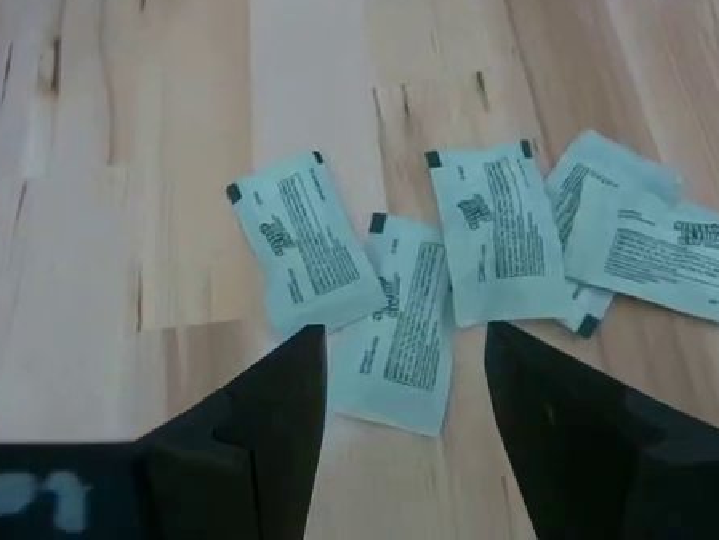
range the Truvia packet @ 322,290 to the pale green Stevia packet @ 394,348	0.03 meters
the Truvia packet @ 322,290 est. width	0.03 meters
